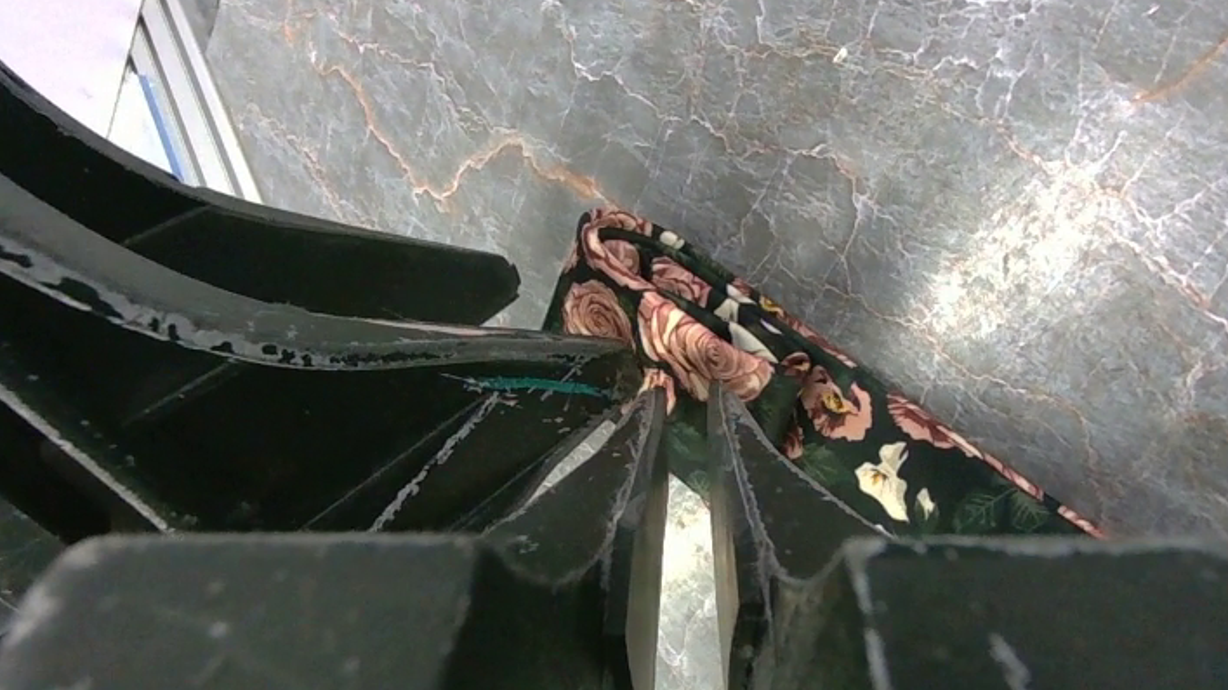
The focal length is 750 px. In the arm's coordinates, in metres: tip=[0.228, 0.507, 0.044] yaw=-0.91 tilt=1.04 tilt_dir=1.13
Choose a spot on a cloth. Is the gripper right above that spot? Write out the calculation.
Cloth: pixel (650, 296)
Spot straight below the gripper: (707, 401)
Gap right in the image: about -0.015 m
Gap up in the image: about 0.022 m
Image right, in the arm's axes = (cos(yaw), sin(yaw)) = (cos(-0.91), sin(-0.91)) = (0.614, -0.790)
Image up, in the arm's axes = (-sin(yaw), cos(yaw)) = (0.790, 0.614)
Move = gap right * image right + gap up * image up = -0.015 * (0.614, -0.790) + 0.022 * (0.790, 0.614) = (0.008, 0.025) m
Target = tip + move = (0.228, 0.507) + (0.008, 0.025) = (0.236, 0.532) m
Distance to move = sqrt(0.008^2 + 0.025^2) = 0.026 m
Lined up (within 0.02 m)? 0.026 >= 0.02, so no
